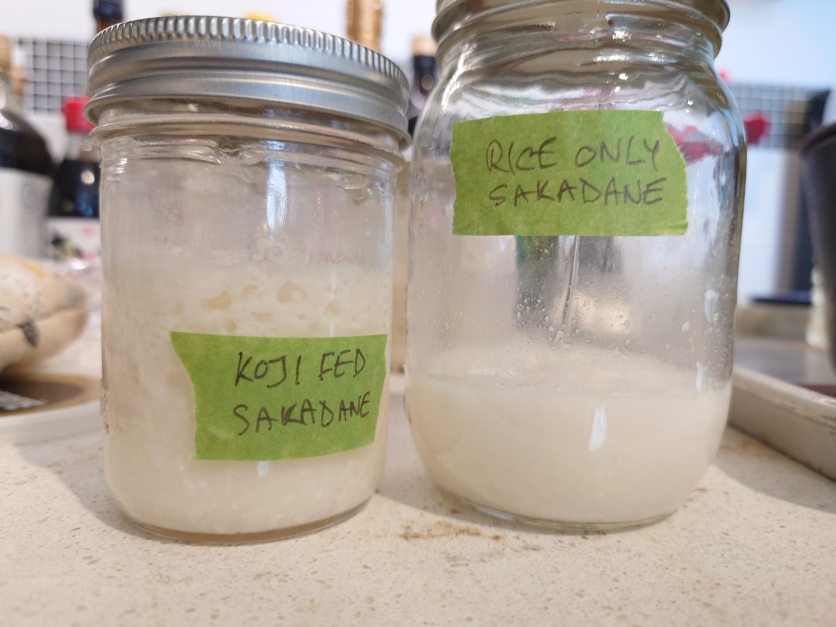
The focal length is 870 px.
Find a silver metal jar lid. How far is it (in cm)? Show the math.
Position in the image: (245, 68)
Opposite edges: (89, 54), (408, 86)
Size in pixels = sqrt((408 - 89)^2 + (86 - 54)^2) = 321 px
Real size ≈ 8.3 cm
Depth = focal length * real size / size in pixels = 870 * 8.3 / 321 = 22.5 cm
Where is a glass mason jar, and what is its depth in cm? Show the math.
Position in the image: (245, 272)
Opposite edges: (241, 21), (245, 539)
Size in pixels = sqrt((245 - 241)^2 + (539 - 21)^2) = 518 px
Real size ≈ 13.9 cm
Depth = focal length * real size / size in pixels = 870 * 13.9 / 518 = 23.3 cm
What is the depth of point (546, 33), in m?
0.251
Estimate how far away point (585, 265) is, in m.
0.253
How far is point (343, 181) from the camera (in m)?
0.243
